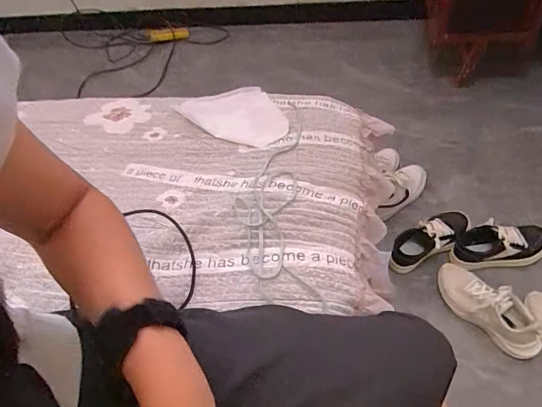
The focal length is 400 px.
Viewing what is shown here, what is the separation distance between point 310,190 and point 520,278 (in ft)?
2.347

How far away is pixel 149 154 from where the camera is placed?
753 millimetres

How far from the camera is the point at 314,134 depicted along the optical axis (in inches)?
28.61

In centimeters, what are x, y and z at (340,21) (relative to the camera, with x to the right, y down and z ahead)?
(34.8, -91.3, 199.6)

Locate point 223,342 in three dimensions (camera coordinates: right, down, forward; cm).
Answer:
(-5.1, 15.0, 43.3)

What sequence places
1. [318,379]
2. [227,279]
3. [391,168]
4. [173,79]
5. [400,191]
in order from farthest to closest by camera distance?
[173,79] → [391,168] → [400,191] → [227,279] → [318,379]

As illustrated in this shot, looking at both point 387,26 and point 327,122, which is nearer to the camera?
point 327,122

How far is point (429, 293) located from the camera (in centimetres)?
100.4

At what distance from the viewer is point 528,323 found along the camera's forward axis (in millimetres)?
836

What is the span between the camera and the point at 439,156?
1.387m

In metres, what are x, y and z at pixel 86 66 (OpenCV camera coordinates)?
(-0.826, -0.614, 1.823)

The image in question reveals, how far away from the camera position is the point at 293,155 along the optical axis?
694 millimetres

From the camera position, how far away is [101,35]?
1812mm

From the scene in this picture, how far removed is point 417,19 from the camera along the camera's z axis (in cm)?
176.6

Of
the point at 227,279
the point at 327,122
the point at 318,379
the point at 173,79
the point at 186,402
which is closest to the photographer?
the point at 186,402

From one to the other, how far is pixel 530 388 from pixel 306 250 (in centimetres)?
63.5

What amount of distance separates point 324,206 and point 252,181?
12.8 centimetres

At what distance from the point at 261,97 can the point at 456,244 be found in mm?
637

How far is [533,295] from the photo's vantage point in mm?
902

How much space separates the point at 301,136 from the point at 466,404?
2.124 ft

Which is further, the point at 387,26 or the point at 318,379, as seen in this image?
the point at 387,26

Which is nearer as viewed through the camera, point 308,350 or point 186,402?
point 186,402

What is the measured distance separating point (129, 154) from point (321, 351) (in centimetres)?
52.8
